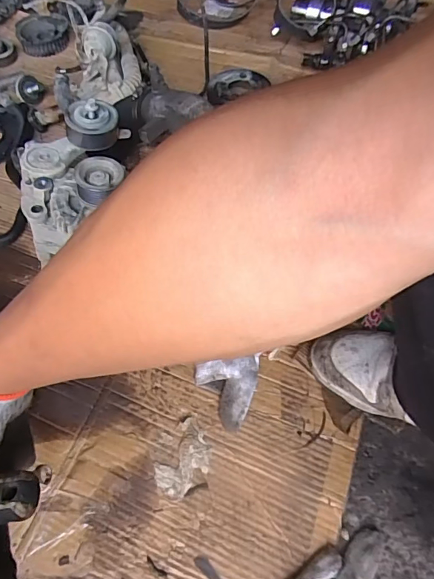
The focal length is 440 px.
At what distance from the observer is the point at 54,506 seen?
1.509ft

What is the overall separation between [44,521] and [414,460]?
16.47 inches

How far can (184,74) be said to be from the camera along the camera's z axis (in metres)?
0.874

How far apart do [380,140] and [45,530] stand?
1.613ft

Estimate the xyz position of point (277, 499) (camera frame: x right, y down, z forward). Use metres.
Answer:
(0.063, 0.229, 0.494)

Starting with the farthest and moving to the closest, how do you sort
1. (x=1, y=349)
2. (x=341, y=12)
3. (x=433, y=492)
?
1. (x=341, y=12)
2. (x=433, y=492)
3. (x=1, y=349)

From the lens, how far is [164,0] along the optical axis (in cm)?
101.1

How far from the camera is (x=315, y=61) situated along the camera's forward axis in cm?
86.4

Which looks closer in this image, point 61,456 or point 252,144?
point 252,144

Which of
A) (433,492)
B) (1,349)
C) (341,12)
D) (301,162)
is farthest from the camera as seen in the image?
(341,12)

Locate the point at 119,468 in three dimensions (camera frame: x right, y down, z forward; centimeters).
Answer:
(-11.2, 20.2, 48.8)

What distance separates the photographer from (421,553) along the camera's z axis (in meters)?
0.484

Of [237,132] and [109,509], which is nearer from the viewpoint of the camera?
[237,132]

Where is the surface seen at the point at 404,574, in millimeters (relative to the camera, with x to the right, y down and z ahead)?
(185, 287, 473)

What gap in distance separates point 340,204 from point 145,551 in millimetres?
449

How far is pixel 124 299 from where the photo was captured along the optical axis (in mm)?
169

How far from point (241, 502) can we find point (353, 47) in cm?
81.1

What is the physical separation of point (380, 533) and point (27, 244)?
1.903 ft

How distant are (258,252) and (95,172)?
427mm

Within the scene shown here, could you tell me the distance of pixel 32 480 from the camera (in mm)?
271

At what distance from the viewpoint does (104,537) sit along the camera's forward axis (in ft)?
1.486

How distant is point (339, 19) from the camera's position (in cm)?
85.0

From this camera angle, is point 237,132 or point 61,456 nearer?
point 237,132
